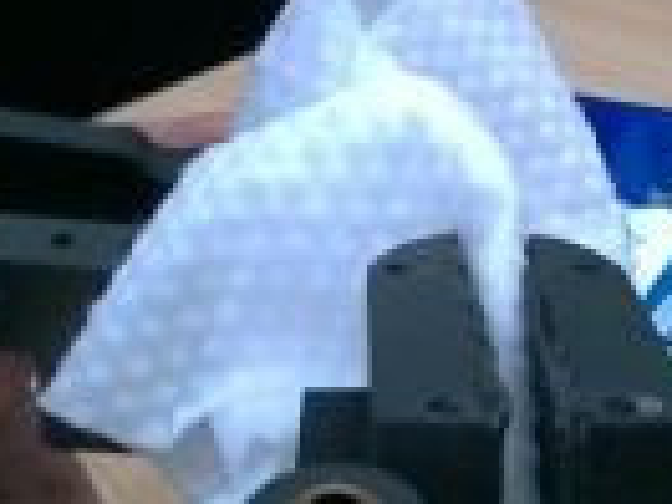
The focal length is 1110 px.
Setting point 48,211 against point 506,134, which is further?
point 48,211

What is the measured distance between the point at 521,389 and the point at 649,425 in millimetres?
18

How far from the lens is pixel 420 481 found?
75 mm

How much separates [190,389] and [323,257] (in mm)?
20

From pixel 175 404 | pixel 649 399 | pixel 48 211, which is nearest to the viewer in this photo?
pixel 649 399

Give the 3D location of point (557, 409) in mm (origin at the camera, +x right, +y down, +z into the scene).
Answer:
(16, 12, 80)

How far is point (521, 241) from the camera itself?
10.6 cm

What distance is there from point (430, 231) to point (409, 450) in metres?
0.034

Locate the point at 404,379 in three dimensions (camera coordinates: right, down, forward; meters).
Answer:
(0.005, 0.009, 0.079)

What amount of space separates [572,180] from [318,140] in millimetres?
34

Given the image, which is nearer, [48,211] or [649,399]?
[649,399]

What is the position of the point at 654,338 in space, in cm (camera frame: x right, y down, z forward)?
(2.5, 0.7, 8.4)

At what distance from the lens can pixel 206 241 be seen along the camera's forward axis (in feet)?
0.362

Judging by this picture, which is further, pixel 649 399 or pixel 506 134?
pixel 506 134

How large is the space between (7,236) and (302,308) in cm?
6.9

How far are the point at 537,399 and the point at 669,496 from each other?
16 mm

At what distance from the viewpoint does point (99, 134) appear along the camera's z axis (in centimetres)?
17.8

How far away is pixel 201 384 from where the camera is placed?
0.112 metres

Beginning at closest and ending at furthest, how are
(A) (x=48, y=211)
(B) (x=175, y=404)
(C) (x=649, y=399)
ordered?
(C) (x=649, y=399) → (B) (x=175, y=404) → (A) (x=48, y=211)

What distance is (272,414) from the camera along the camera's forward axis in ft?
0.345

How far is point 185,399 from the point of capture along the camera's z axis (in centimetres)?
11.3

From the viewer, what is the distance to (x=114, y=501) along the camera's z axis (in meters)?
0.313

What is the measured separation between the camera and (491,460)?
0.075 meters
